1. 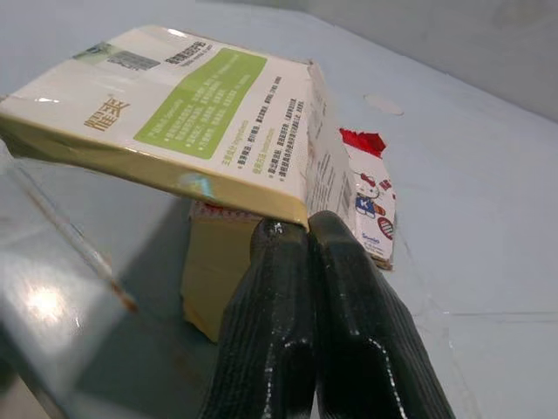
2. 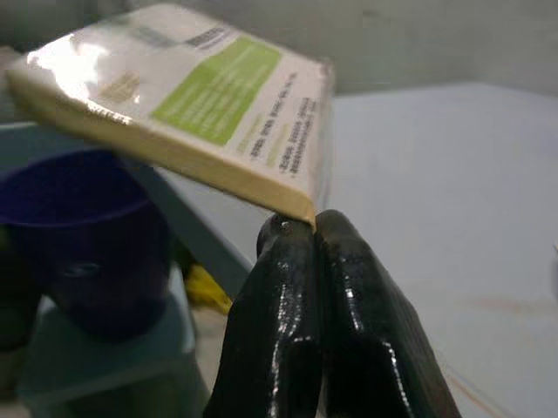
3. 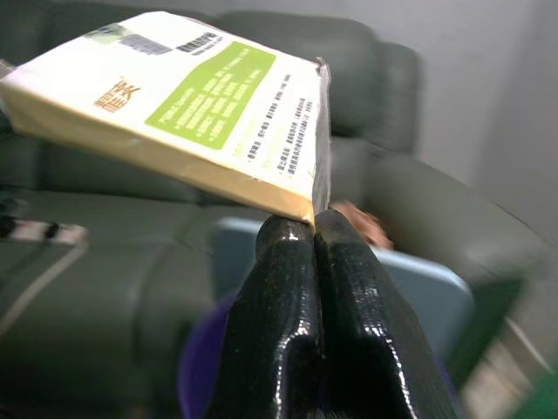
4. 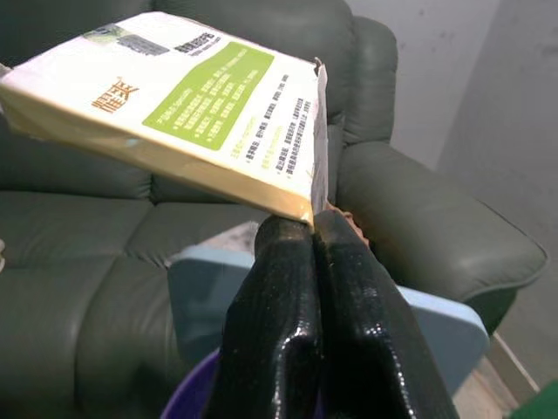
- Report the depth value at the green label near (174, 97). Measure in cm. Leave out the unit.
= 10.5
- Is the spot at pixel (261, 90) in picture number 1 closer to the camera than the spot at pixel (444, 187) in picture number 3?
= yep
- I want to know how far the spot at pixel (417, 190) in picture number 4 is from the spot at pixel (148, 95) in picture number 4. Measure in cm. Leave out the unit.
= 79.6
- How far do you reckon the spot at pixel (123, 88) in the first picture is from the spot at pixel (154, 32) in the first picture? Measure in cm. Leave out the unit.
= 5.7
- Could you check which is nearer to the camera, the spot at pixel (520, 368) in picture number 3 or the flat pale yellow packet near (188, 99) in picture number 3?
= flat pale yellow packet near (188, 99) in picture number 3
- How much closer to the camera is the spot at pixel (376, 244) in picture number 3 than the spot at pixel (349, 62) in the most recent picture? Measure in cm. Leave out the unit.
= 13.7
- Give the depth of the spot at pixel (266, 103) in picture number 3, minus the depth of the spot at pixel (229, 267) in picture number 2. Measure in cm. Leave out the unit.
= -7.7
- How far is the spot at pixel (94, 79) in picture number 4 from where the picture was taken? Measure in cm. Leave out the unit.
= 9.8
